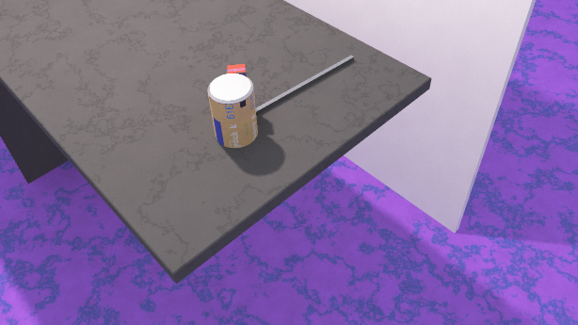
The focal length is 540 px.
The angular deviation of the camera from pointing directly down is 41°.
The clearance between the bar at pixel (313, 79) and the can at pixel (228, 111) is 2 cm.
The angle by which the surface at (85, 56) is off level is 0°.
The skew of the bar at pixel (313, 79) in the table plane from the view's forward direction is 53°.
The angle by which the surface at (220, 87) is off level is 0°.
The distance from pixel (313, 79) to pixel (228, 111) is 23 cm.
